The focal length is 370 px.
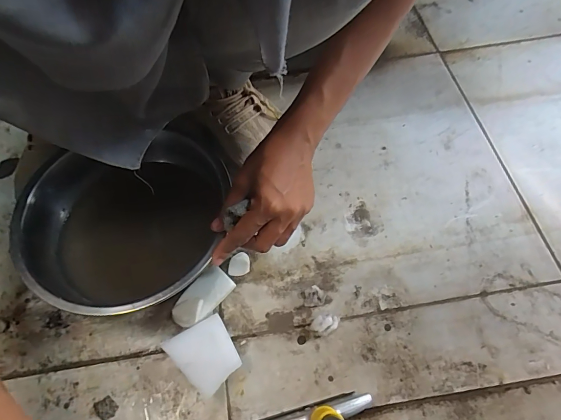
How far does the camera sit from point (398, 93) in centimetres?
57.4

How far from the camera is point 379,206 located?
0.48 meters

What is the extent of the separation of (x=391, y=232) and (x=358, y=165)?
0.11 m

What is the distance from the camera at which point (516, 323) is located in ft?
1.34

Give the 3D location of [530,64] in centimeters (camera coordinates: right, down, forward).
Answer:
(40.1, -23.3, 60.1)

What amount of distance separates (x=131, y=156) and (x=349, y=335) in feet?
0.98

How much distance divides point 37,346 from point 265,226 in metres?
0.30

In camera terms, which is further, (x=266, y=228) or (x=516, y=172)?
(x=516, y=172)

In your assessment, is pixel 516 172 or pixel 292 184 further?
pixel 516 172

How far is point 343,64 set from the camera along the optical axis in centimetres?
35.9

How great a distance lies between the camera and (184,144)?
0.43 m

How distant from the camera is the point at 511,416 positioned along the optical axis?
0.37 metres

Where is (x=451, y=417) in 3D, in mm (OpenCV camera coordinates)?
(175, 212, 379)

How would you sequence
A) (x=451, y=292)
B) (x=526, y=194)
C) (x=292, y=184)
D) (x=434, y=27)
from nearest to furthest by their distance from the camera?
(x=292, y=184)
(x=451, y=292)
(x=526, y=194)
(x=434, y=27)

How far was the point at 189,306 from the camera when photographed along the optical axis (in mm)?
399

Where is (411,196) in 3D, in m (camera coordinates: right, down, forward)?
(0.171, -0.018, 0.486)

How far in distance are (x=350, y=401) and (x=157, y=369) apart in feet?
0.67

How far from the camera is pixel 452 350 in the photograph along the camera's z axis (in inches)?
15.65

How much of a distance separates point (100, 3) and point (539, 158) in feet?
1.83

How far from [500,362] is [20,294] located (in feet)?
1.80

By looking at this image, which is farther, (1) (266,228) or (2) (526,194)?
(2) (526,194)

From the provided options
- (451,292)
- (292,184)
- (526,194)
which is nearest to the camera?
(292,184)

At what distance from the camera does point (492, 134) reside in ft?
1.74
